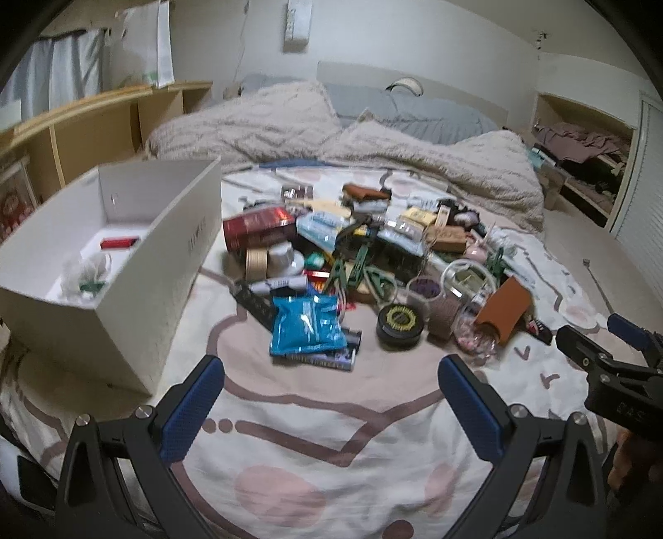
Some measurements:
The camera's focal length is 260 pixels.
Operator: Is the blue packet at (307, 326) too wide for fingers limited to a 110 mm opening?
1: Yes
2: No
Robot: 2
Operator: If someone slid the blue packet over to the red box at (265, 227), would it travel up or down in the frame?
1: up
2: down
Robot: 1
